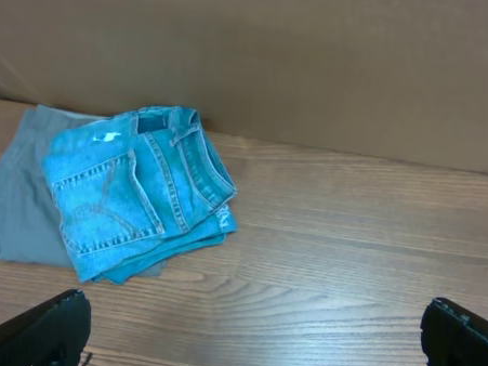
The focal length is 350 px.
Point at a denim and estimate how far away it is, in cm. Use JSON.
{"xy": [141, 184], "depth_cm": 49.1}
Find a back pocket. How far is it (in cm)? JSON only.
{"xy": [109, 218], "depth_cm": 48.0}
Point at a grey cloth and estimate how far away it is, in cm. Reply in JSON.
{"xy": [5, 232], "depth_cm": 50.7}
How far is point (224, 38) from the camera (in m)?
0.435
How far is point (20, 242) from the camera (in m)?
0.507
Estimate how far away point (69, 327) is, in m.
0.086
